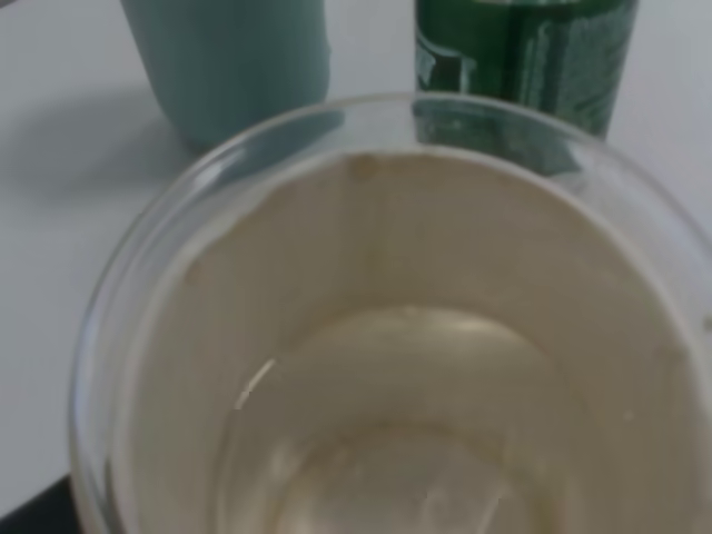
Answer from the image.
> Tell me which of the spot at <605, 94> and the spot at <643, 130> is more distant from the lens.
The spot at <643, 130>
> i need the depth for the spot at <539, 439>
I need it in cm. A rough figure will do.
11 centimeters
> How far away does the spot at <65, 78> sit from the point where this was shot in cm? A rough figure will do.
28 centimeters
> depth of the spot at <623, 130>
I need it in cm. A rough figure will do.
24 centimeters
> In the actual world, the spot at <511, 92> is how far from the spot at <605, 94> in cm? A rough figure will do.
3 centimeters
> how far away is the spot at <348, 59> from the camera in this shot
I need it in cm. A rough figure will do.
26 centimeters
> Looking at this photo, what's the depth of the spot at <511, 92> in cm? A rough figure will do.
17 centimeters
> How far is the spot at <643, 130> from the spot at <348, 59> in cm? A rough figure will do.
11 centimeters
